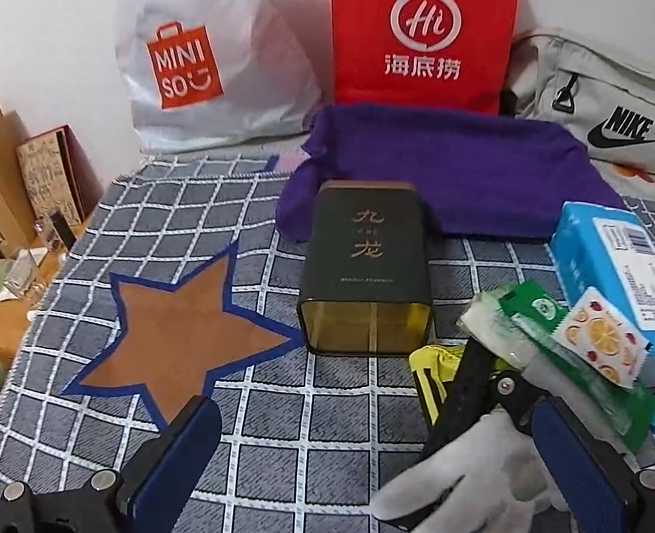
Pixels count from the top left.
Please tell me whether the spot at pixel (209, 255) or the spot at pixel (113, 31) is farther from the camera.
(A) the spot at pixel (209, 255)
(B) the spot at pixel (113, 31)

B

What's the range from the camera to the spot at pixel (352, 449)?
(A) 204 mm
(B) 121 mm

A

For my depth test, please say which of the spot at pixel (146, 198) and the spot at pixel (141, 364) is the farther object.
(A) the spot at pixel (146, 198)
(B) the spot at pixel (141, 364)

A

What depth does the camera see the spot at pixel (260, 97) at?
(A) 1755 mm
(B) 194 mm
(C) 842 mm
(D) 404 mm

D

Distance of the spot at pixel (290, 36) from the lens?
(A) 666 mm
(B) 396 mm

B

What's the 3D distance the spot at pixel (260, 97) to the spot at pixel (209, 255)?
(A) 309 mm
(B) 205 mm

B

